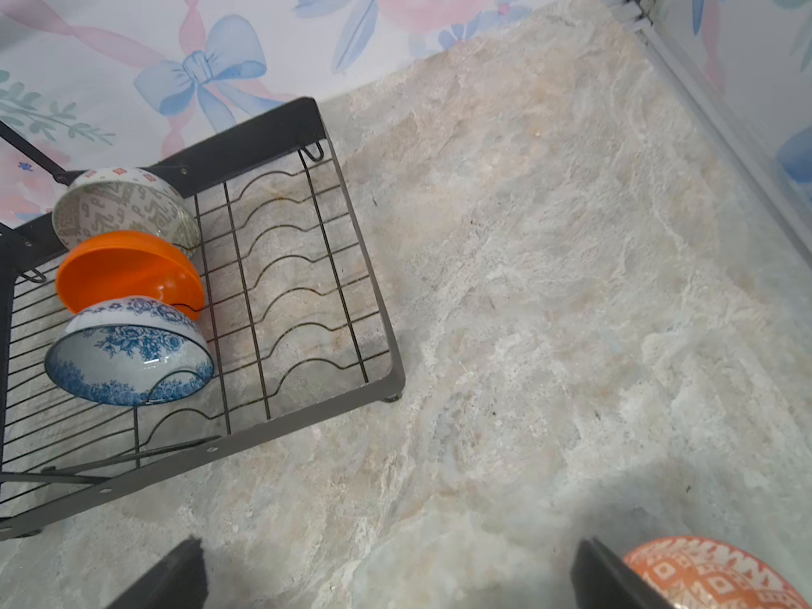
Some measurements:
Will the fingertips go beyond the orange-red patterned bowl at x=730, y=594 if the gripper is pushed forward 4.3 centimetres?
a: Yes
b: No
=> b: No
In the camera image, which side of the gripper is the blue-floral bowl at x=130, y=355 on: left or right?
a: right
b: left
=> b: left
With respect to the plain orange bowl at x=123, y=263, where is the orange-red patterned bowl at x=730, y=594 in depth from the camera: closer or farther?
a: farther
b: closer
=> b: closer
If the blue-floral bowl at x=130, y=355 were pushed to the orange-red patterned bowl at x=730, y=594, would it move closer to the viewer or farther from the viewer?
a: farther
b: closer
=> b: closer
